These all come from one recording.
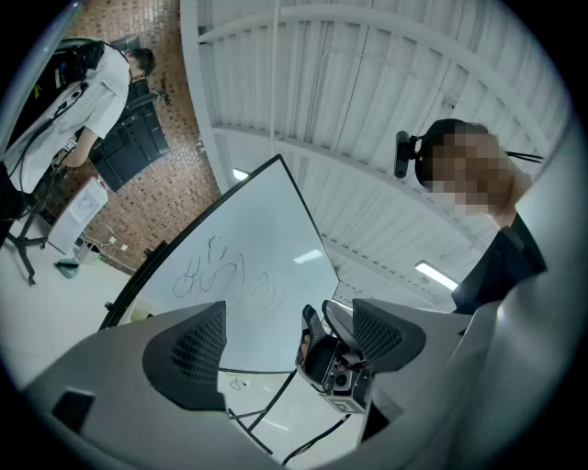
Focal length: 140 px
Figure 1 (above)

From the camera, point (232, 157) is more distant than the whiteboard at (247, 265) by 6.2 feet.
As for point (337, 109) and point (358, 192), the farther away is point (358, 192).
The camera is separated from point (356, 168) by 4.6 feet.
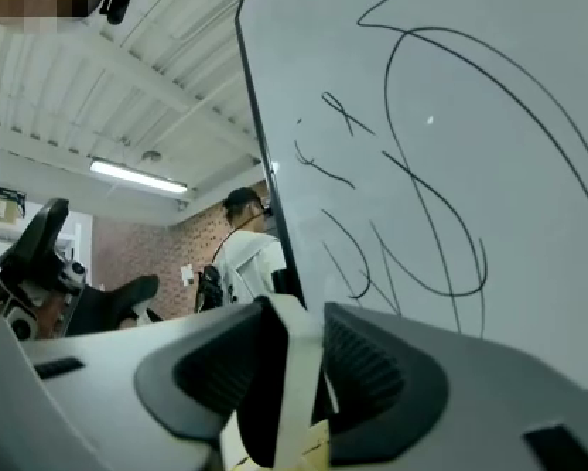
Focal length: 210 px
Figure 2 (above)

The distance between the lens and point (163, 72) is 4.3 feet.
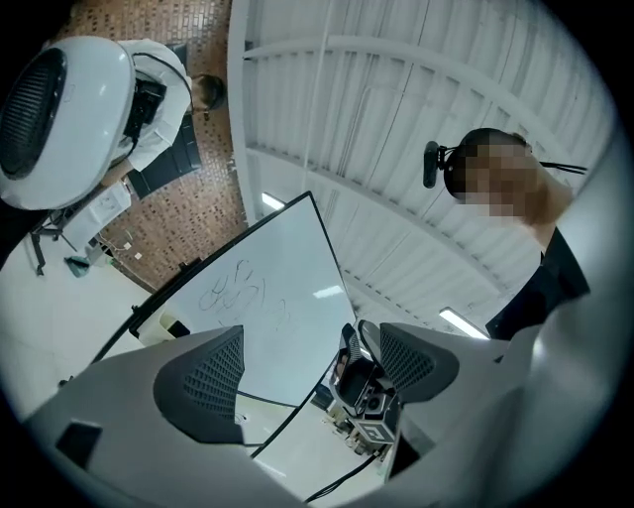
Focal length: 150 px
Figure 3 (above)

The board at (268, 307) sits 2.0 feet from the camera.
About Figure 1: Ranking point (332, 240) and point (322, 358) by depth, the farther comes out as point (332, 240).
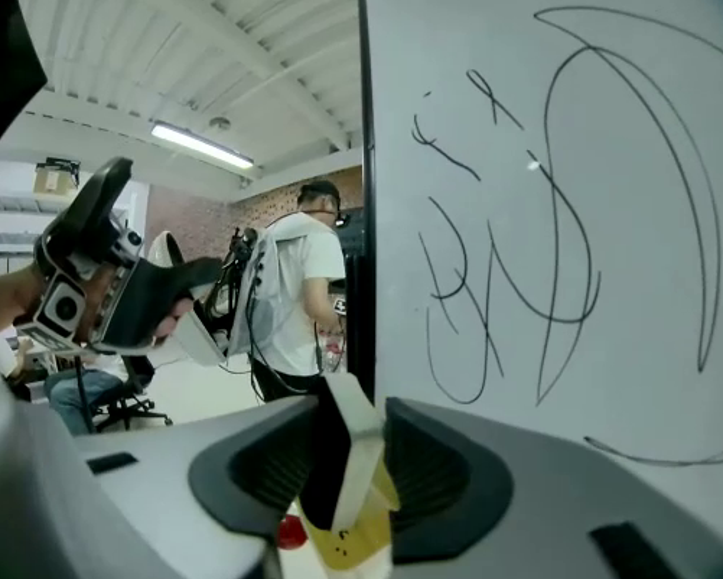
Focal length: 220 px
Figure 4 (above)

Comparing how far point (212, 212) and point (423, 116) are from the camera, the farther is point (212, 212).
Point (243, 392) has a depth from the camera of 6.5 feet.
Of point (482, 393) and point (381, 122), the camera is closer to point (482, 393).
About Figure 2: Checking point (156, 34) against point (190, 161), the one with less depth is point (156, 34).
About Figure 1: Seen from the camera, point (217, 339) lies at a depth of 0.2 feet.
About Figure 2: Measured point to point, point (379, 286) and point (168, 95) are 6.9 feet apart.
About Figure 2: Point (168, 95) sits 4.6 feet from the camera.
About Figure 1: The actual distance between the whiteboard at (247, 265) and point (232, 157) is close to 8.8 feet.
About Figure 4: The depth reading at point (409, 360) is 0.5 feet.
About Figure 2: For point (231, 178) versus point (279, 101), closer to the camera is point (279, 101).
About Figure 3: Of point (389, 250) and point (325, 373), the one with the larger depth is point (389, 250).
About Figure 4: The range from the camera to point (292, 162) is 9.3 feet.
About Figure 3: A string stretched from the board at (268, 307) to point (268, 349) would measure 0.7 feet.
